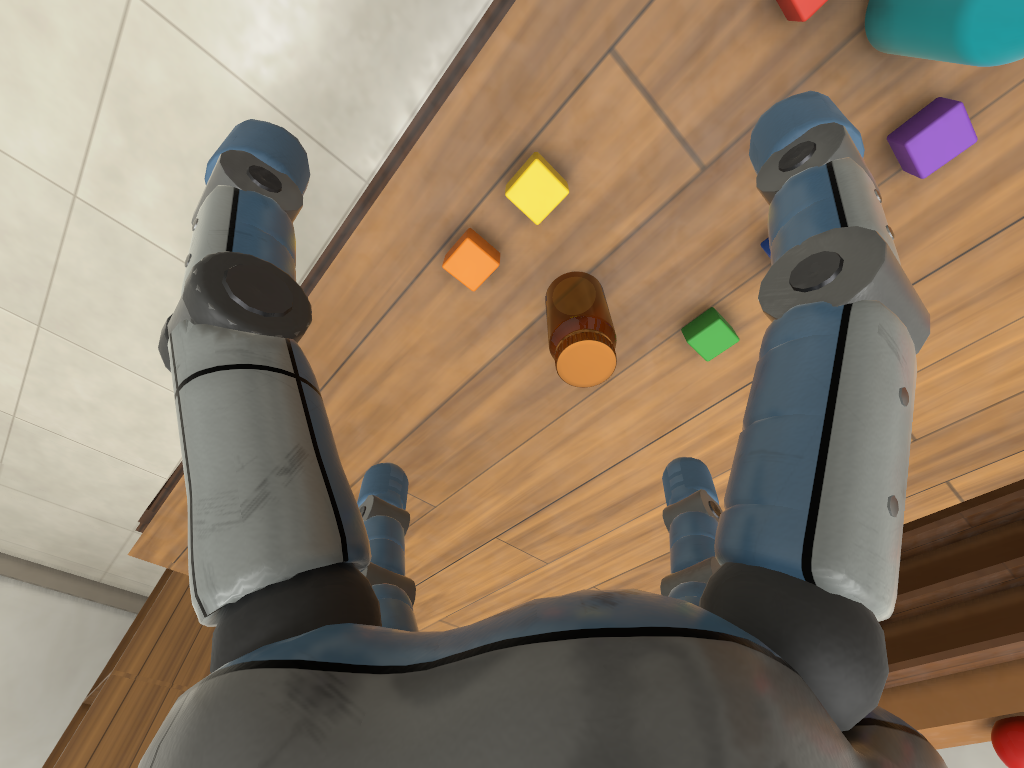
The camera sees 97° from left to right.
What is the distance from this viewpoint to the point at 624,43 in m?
0.381

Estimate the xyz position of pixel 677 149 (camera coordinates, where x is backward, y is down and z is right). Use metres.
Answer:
(-0.432, -0.222, 0.157)

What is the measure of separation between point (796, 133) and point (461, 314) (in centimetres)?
49.0

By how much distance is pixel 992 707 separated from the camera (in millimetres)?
1365

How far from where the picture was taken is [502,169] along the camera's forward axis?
446 mm

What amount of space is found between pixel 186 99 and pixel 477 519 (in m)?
1.264

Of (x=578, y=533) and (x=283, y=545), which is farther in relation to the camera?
(x=578, y=533)

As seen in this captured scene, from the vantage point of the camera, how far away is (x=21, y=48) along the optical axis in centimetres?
108.6

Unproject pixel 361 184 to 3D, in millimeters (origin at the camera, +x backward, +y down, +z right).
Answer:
(-1274, -556, -420)

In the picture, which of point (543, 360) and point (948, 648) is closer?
point (543, 360)

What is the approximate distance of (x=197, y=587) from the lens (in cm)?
4.4

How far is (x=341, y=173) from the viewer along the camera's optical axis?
125.6 cm

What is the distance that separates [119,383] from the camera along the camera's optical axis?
5.778 ft

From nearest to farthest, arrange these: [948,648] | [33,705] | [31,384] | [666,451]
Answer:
[666,451] < [948,648] < [31,384] < [33,705]

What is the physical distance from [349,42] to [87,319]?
1328mm

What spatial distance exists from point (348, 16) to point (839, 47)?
1075mm

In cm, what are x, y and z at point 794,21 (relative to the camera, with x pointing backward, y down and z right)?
(-37.0, -29.4, 22.9)

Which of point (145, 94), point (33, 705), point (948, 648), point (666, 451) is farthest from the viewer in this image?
point (33, 705)

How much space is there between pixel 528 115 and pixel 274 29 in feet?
3.373

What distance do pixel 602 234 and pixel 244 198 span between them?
1.498 ft

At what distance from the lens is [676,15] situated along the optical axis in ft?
1.211

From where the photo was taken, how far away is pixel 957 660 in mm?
1391

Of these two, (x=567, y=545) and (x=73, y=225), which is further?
(x=73, y=225)
